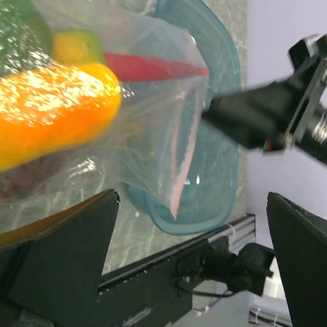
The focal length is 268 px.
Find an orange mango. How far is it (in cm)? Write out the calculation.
Pixel: (48, 112)
Opposite edges: (31, 68), (60, 149)
Apparent span = sqrt((60 - 31)**2 + (149 - 68)**2) = 86 px
Actual span ~ 5.8 cm
Distance from the camera = focal length * actual span / apparent span = 268 * 5.8 / 86 = 18.1 cm
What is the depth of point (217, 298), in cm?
61.0
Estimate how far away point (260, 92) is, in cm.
27.3
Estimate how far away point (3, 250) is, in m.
0.065
